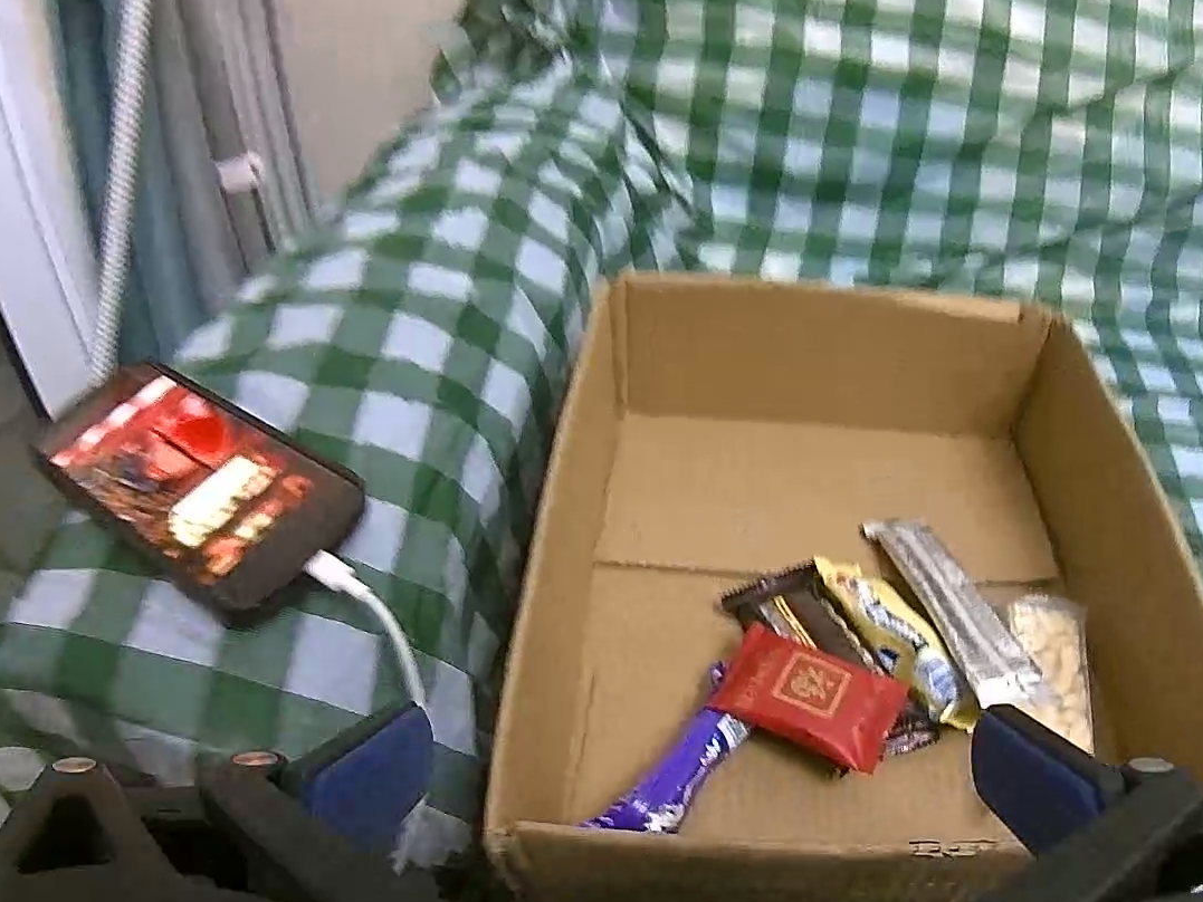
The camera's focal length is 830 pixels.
**Question:** Next: overall length of the red sachet at (783, 688). No need to be exact.
**Answer:** 3 in

**Question:** Distance, the red sachet at (783, 688) to the brown cardboard box at (740, 421)? No need to be exact.
**Answer:** 9 in

**Question:** Estimate the distance from the camera to the red sachet at (783, 688). No need to be exact.
**Answer:** 14 in

**Question:** Nearer to camera: the brown cardboard box at (740, 421), or the green-and-white checked cover at (776, 42)?
**Answer:** the brown cardboard box

